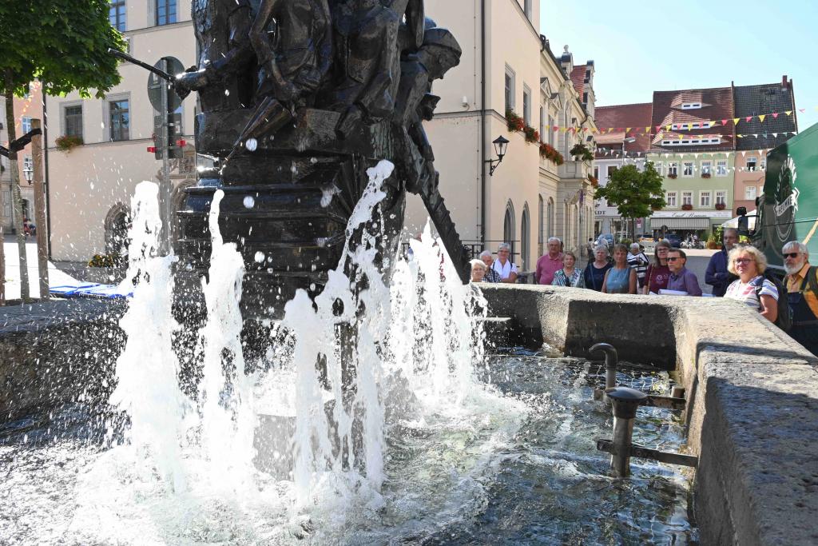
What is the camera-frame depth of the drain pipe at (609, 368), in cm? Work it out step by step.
Opposite edges: (595, 343), (613, 387)
True size across the view ≈ 27.1 cm
Size in pixels = √((613 − 595)² + (387 − 343)²) = 48 px
Focal length ≈ 680 px
Distance from the camera = focal length × true size ÷ size in pixels = 680 × 27.1 ÷ 48 = 383.9 cm
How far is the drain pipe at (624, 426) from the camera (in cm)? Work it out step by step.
Opposite edges: (634, 388), (614, 475)
True size across the view ≈ 36.1 cm
Size in pixels = √((634 − 614)² + (475 − 388)²) = 89 px
Distance from the camera = focal length × true size ÷ size in pixels = 680 × 36.1 ÷ 89 = 275.8 cm
